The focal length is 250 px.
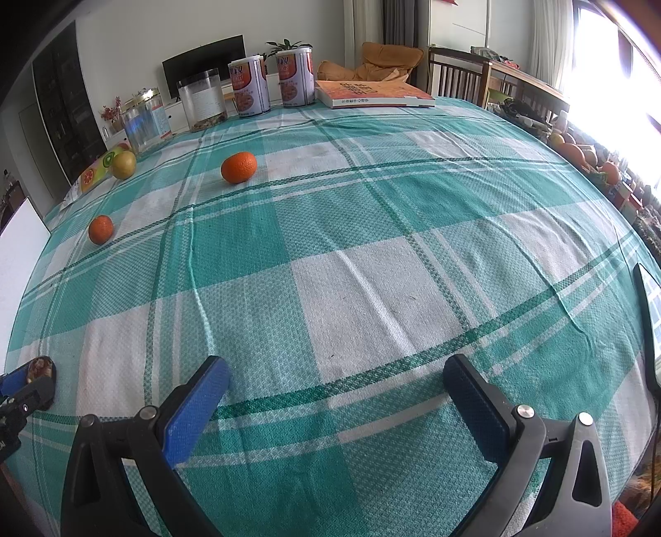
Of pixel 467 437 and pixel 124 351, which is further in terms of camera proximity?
pixel 124 351

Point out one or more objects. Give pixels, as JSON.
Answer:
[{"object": "oranges", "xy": [100, 229]}, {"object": "yellow-green fruit", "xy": [124, 164]}]

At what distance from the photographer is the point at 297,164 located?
0.745 ft

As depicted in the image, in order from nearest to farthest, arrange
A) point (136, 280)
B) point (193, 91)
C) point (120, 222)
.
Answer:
point (136, 280) → point (120, 222) → point (193, 91)

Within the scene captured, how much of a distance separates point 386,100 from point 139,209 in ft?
1.35

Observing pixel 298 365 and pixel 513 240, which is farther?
pixel 513 240

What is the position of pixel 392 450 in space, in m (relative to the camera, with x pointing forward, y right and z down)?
(0.087, 0.024, 0.068)

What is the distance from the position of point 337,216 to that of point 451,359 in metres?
0.12

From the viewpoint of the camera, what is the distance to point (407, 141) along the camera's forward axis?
0.26 meters

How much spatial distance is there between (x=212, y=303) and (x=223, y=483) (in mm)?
97

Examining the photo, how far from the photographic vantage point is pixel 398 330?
0.397 feet

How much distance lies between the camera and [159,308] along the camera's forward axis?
13.3 cm

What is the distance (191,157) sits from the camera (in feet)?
0.91

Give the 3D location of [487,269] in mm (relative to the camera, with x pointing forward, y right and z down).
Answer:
(142, 99, -10)

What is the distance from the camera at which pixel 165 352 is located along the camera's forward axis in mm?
116

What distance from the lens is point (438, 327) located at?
0.12m

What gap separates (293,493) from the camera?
0.08 metres

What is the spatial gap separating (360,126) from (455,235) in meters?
0.23
